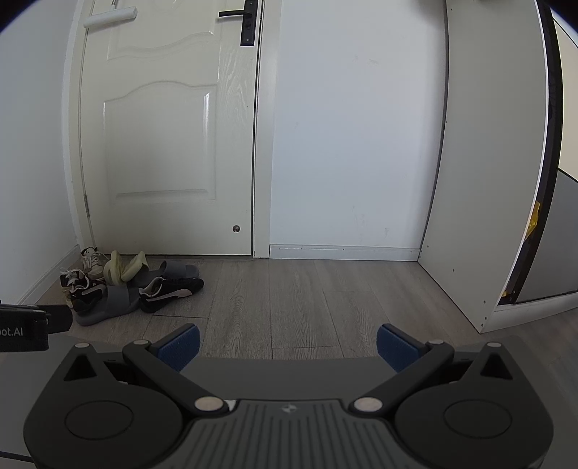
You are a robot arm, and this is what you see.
Along the camera's viewing axis, point (416, 69) is 86 centimetres out.
Between point (416, 69) and point (296, 175), the distance is 74 centimetres.
Out of point (383, 259) and point (289, 377), closest to the camera is point (289, 377).
Of point (177, 98) and point (444, 232), the one with the larger depth is point (444, 232).
Taking depth into account, point (444, 232) and point (470, 228) are 17 centimetres apart.
Point (296, 175) sits 102 centimetres from the camera.
